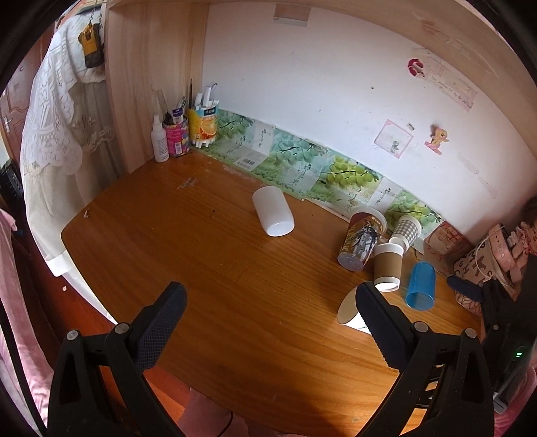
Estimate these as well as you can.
To put the blue cup at column 415, row 299 on the opposite side of the white paper cup at column 271, row 205 in the camera's view, should it be moved left or right? Answer: left
For someone standing across from the camera and looking straight back at it, is the white paper cup at column 271, row 205 to the right or left of the blue cup at column 415, row 299? Answer: right
